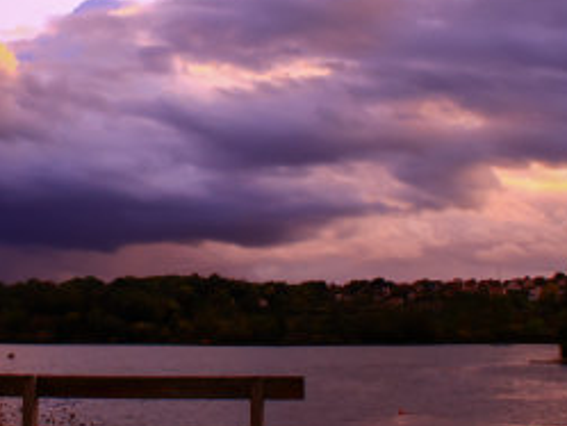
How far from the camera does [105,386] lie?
976 cm

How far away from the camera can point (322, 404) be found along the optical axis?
227 ft

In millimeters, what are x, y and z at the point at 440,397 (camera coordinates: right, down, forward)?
(10674, 12711, 80322)

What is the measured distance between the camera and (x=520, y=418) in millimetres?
63535

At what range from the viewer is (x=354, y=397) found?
78010mm

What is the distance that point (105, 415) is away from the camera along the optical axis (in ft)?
125

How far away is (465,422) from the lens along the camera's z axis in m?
59.2

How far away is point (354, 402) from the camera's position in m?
73.0

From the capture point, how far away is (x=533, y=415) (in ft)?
216

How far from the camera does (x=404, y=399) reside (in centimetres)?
7830

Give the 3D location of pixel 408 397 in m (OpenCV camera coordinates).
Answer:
(8.55, 12.82, 80.67)
